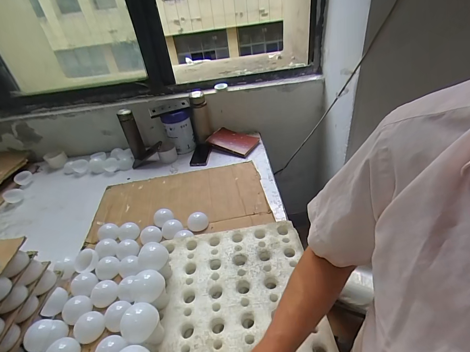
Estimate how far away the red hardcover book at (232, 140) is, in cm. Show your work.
Edge pixels: (209, 135), (254, 149)
Physical size ≈ 21.3 cm
Size in pixels = √((254 - 209)² + (149 - 135)²) = 47 px
Focal length ≈ 260 px
Depth = focal length · physical size / size in pixels = 260 · 21.3 / 47 = 117.8 cm
